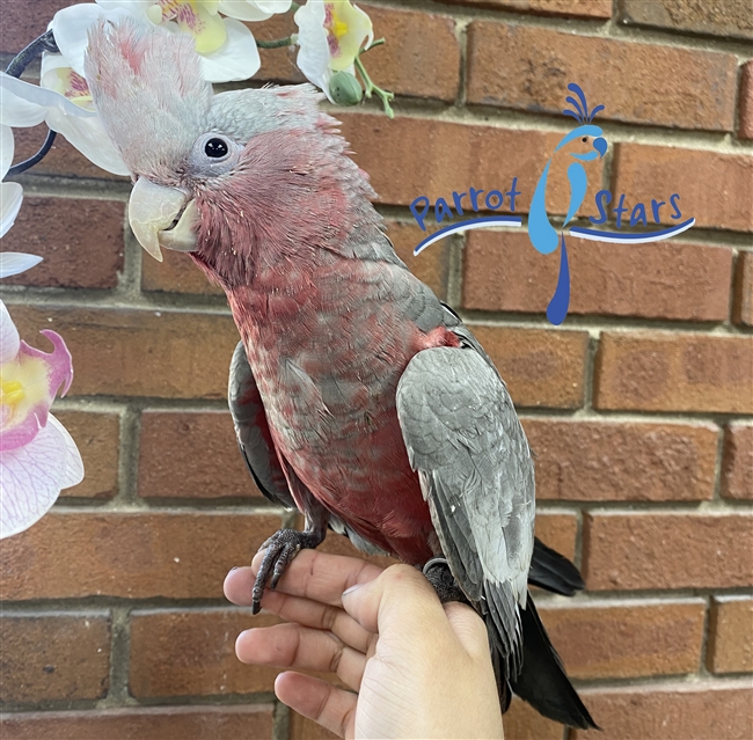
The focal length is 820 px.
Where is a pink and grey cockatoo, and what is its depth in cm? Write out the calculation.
Position in the image: (335, 345)
Endpoints: (126, 21), (578, 722)
Size in the image = sqrt((578 - 126)^2 + (722 - 21)^2) = 834 px
Physical size: about 39.3 cm
Depth = focal length * physical size / size in the image = 820 * 39.3 / 834 = 38.6 cm
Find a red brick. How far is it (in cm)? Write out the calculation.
Position in the image: (598, 277)
Endpoints: (466, 270), (728, 284)
Size in the image = sqrt((728 - 466)^2 + (284 - 270)^2) = 262 px
Physical size: about 17.0 cm
Depth = focal length * physical size / size in the image = 820 * 17.0 / 262 = 53.2 cm
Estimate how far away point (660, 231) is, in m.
0.538
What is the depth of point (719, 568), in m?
0.562
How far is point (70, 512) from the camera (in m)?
0.490
